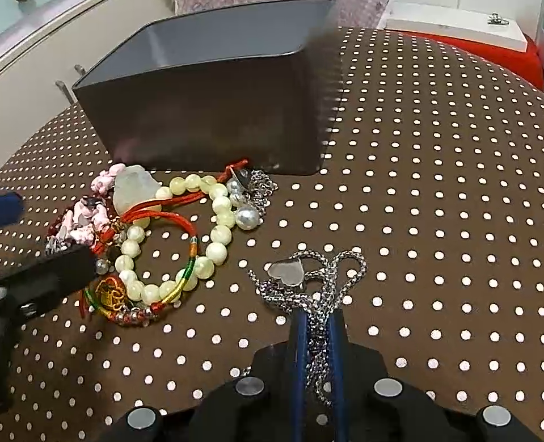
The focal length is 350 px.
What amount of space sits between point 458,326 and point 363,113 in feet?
0.472

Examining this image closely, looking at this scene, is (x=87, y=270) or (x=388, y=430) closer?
(x=388, y=430)

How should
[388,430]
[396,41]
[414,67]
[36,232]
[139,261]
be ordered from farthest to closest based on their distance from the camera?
1. [396,41]
2. [414,67]
3. [36,232]
4. [139,261]
5. [388,430]

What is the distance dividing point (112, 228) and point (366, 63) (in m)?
0.216

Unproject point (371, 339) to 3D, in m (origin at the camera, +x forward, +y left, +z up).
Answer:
(0.120, -0.036, -0.043)

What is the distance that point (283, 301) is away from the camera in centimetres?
13.8

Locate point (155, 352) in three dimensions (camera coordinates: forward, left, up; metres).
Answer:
(0.135, 0.050, -0.054)

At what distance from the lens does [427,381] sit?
105 millimetres

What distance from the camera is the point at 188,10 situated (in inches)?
37.28

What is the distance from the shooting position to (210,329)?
0.137 m

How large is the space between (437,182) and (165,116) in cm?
14.4

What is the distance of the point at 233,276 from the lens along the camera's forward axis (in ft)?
0.494

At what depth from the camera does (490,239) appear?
13.5cm

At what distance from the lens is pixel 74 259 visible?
0.122 m

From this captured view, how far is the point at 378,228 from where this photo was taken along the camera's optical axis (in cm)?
15.1

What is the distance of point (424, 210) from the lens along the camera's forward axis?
0.499ft

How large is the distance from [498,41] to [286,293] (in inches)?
52.58

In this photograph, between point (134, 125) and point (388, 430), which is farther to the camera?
point (134, 125)

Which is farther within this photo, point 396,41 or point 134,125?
point 396,41

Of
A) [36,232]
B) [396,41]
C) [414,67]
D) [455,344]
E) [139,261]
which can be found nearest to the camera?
[455,344]

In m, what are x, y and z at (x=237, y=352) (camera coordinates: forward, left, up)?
(0.128, 0.014, -0.050)

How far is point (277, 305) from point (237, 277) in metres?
0.023

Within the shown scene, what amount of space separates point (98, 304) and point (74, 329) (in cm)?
2.3
